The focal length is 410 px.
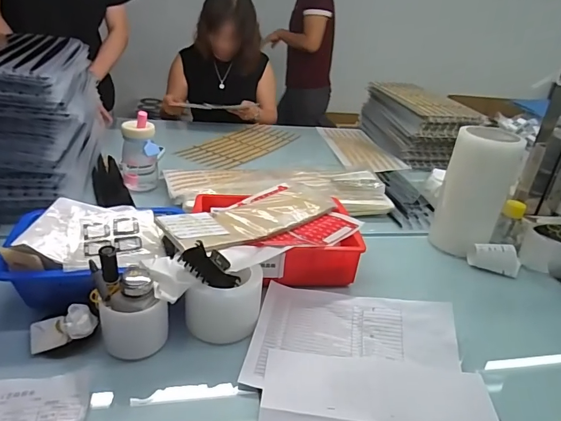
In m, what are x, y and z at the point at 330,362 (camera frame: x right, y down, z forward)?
(0.069, 0.209, 0.569)

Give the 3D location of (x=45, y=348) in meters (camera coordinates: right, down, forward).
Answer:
(-0.312, 0.183, 0.549)

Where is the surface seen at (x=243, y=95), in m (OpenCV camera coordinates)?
(-0.152, -0.475, 1.713)

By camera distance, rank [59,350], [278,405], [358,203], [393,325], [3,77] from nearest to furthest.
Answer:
[278,405], [59,350], [393,325], [3,77], [358,203]

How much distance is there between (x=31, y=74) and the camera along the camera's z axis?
0.747 m

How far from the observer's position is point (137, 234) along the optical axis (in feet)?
2.234

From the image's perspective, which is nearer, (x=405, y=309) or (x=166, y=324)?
(x=166, y=324)

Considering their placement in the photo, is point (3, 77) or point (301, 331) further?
point (3, 77)

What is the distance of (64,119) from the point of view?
801 mm

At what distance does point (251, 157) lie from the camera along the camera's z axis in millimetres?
1313

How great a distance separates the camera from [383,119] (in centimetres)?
149.7

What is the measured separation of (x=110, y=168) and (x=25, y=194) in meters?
0.338

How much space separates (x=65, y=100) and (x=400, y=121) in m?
1.000

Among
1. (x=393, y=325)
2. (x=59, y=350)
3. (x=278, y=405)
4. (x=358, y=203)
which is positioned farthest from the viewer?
(x=358, y=203)

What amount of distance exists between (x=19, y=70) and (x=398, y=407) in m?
0.823

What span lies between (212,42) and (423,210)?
3.421 feet

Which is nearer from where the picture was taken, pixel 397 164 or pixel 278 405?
pixel 278 405

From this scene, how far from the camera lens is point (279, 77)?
233.5 cm

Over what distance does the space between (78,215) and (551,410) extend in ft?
3.124

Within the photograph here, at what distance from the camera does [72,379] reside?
512 millimetres

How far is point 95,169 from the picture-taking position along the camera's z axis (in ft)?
3.542

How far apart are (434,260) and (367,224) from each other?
197 millimetres

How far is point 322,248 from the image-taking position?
701 mm
